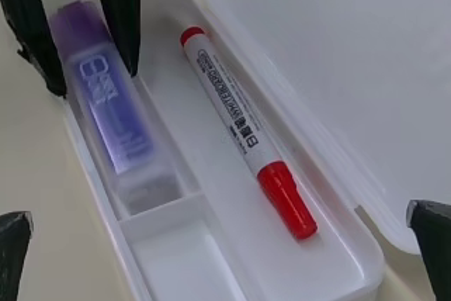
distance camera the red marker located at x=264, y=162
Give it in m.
Approx. 0.227m
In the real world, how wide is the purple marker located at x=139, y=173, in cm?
Approx. 2.9cm
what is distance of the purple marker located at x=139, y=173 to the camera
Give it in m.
Approx. 0.223m
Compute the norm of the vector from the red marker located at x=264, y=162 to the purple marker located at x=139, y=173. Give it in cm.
Approx. 5.1cm
